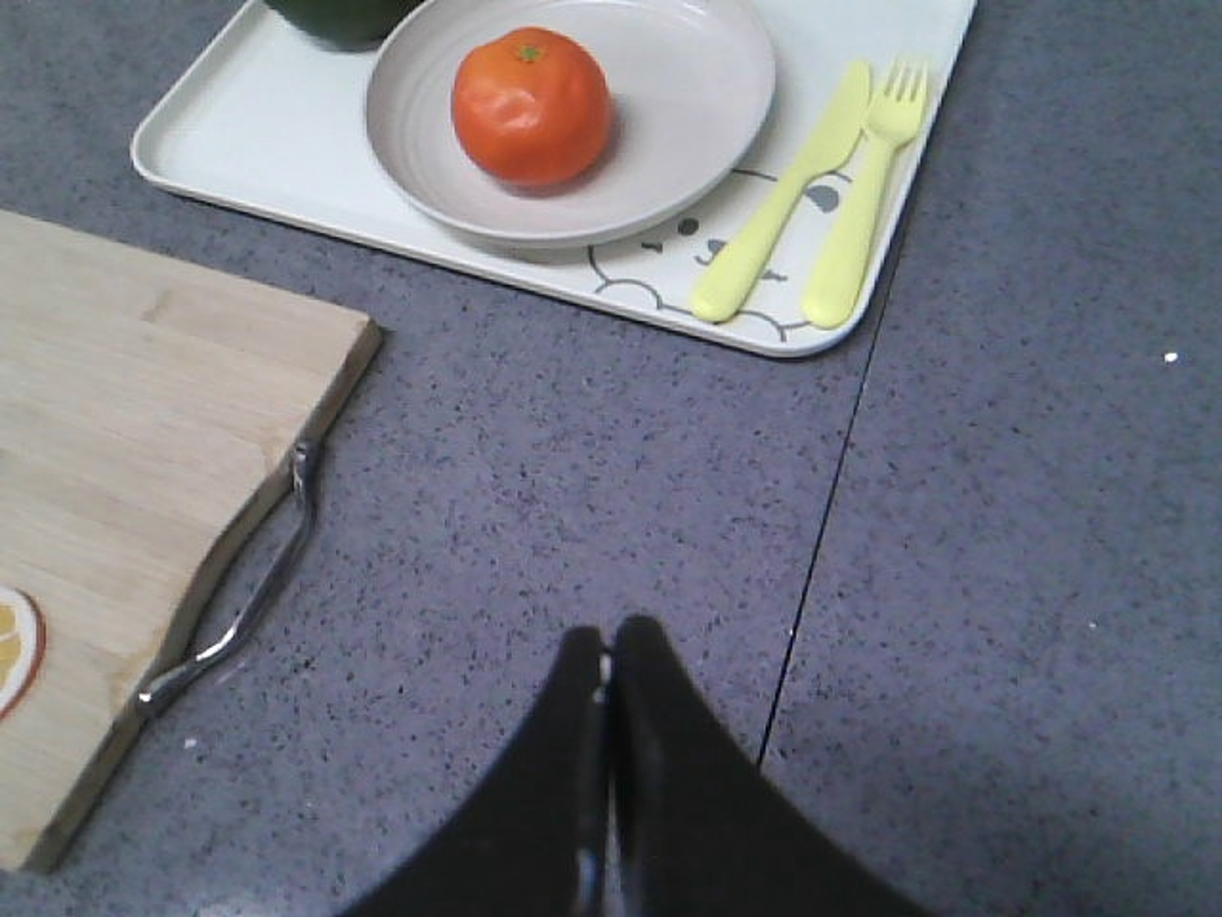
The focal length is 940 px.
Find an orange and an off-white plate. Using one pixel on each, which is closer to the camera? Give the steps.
Orange: at (531, 107), depth ≈ 40.6 cm
Off-white plate: at (697, 75), depth ≈ 48.5 cm
Comparison: 40.6 < 48.5
Closer: orange
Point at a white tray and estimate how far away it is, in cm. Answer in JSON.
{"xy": [251, 136], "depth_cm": 49.6}
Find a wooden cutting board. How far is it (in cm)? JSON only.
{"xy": [115, 442], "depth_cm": 38.9}
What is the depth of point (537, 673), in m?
0.339
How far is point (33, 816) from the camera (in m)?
0.314
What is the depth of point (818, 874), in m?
0.064
